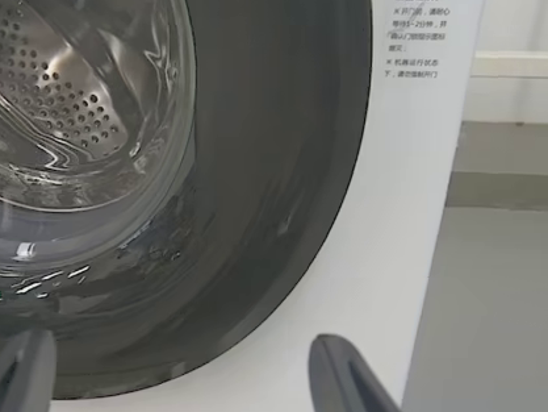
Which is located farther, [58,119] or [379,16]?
[58,119]

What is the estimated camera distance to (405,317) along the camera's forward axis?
1.490ft

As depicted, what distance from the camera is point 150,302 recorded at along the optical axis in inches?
16.45

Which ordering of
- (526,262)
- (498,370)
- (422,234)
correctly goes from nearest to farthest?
(422,234) < (498,370) < (526,262)

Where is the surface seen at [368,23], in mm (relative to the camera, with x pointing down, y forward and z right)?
(-86, 325, 43)

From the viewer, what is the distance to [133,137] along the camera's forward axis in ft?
1.468

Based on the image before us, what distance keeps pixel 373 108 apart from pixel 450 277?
685 millimetres

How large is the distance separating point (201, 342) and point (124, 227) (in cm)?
9.9

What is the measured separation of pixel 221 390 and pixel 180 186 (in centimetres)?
17.6

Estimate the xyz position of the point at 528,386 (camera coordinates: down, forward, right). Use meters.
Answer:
(0.215, 0.822, 0.298)

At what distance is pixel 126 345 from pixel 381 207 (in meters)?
0.188

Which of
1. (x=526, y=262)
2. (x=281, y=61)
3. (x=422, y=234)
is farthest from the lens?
(x=526, y=262)

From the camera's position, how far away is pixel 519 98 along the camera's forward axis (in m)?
1.299

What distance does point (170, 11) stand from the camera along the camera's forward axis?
374 mm

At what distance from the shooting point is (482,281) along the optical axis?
3.373 ft

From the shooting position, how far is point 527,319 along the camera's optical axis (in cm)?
94.7

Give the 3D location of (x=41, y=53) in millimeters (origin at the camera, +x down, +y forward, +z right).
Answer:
(-105, 431, -158)

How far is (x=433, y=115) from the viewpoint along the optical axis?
0.389 m

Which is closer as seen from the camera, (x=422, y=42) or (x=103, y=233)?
(x=422, y=42)

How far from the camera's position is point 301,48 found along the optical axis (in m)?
0.334

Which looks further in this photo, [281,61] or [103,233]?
[103,233]

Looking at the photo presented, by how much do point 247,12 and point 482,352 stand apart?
0.669 metres

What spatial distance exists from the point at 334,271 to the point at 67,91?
0.720ft
